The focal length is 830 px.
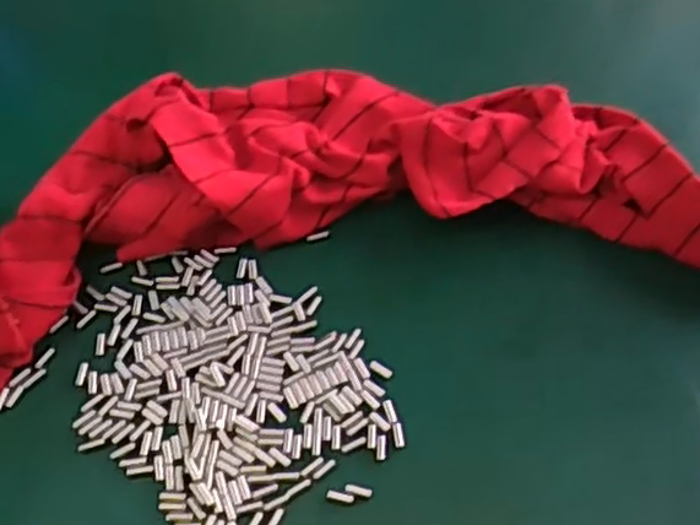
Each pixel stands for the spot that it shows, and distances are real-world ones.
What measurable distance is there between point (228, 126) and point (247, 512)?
235 millimetres

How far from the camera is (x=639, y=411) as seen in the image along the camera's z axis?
0.430m

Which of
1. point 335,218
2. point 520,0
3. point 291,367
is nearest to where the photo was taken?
point 291,367

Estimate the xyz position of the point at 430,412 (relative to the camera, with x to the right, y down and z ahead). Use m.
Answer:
(0.043, 0.079, 0.436)

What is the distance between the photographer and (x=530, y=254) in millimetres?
487

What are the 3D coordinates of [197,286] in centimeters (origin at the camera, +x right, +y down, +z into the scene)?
(-8.9, 1.4, 48.3)

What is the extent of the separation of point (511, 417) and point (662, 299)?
115 millimetres

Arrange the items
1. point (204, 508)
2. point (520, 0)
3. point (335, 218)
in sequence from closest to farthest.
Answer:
point (204, 508) → point (335, 218) → point (520, 0)

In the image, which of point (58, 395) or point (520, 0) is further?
point (520, 0)

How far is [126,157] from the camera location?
0.497m

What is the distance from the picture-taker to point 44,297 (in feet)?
1.516

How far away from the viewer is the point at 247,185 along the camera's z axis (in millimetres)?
472

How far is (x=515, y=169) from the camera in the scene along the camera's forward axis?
48.1cm

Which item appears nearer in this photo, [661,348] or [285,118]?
[661,348]

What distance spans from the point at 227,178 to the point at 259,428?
14.1 centimetres

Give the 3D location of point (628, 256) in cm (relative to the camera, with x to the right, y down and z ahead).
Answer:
(16.5, -0.3, 48.9)

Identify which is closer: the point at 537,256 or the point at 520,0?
the point at 537,256

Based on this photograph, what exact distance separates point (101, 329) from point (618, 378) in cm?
28.7

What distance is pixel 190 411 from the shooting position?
0.440 meters

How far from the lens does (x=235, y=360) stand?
17.97 inches

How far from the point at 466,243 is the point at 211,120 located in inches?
6.62

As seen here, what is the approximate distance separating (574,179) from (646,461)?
0.164 m

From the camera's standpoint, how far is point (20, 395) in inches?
17.65
